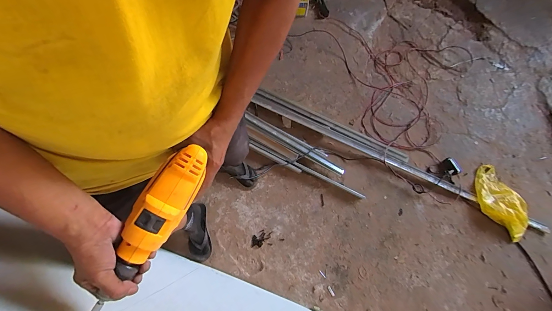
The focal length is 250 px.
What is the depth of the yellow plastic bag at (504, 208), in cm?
125.7
